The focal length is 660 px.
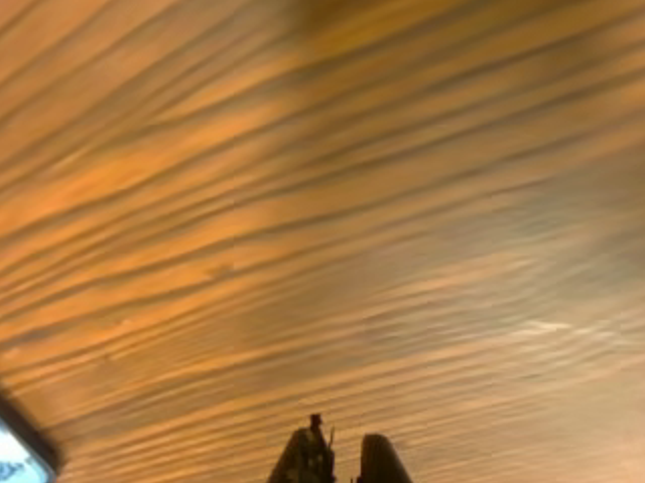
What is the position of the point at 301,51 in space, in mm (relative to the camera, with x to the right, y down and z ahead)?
(-5, -43, 147)

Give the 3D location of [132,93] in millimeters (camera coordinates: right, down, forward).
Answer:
(-46, -36, 159)

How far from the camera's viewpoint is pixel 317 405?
0.663ft

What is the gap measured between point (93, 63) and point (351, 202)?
0.070 meters

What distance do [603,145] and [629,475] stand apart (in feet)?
0.364

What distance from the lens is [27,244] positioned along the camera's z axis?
7.39 inches

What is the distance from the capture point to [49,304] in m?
0.198

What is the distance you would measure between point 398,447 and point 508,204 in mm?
91

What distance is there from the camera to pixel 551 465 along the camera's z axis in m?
0.200

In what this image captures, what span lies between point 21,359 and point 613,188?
7.18 inches

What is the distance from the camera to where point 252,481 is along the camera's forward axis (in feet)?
0.737

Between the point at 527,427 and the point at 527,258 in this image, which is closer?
the point at 527,258

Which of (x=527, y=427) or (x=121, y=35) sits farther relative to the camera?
(x=527, y=427)

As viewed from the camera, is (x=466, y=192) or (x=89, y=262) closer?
(x=466, y=192)

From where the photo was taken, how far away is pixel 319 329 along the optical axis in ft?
0.612

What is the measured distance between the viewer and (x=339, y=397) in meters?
0.199

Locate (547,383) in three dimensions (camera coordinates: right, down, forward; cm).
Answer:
(6.4, 4.0, 18.4)

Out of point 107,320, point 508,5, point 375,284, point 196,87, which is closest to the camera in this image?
point 508,5

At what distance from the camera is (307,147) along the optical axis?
0.521 ft

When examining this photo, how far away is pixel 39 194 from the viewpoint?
179mm

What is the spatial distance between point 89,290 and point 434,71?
117 mm

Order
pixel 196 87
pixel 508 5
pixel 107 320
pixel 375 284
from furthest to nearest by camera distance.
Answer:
pixel 107 320, pixel 375 284, pixel 196 87, pixel 508 5

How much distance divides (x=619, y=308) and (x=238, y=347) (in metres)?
0.107
